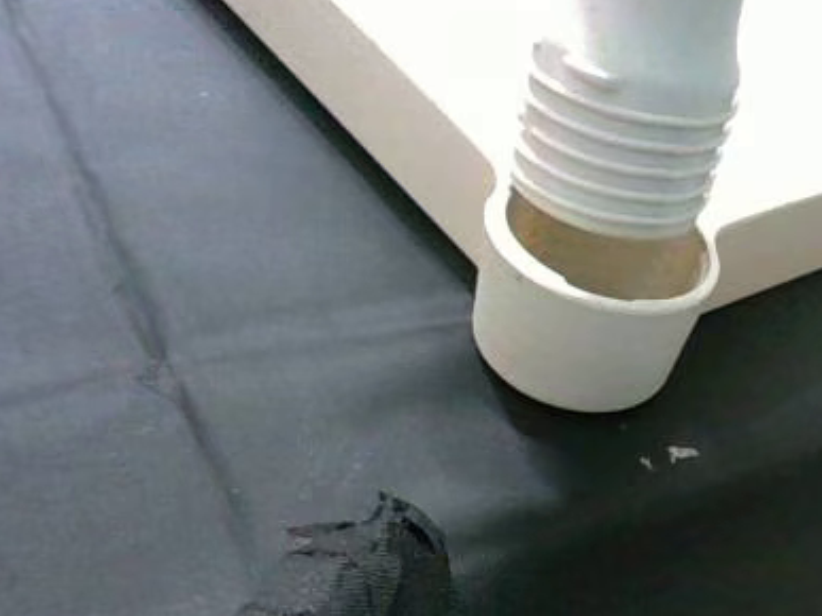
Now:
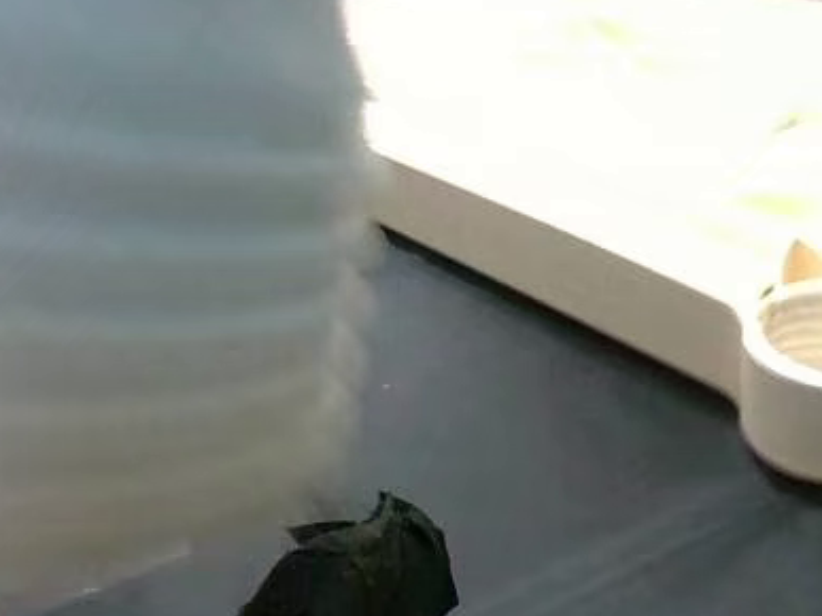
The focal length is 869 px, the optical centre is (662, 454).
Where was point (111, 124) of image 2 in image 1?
out of view
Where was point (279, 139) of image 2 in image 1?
out of view
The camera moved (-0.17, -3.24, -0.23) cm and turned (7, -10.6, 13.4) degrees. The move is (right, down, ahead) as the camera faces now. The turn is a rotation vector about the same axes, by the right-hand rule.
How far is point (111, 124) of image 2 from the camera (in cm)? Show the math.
In image 1: out of view, so can't triangulate
Depth ≈ 7.0 cm
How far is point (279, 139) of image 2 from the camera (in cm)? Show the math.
In image 1: out of view, so can't triangulate
Depth ≈ 7.7 cm
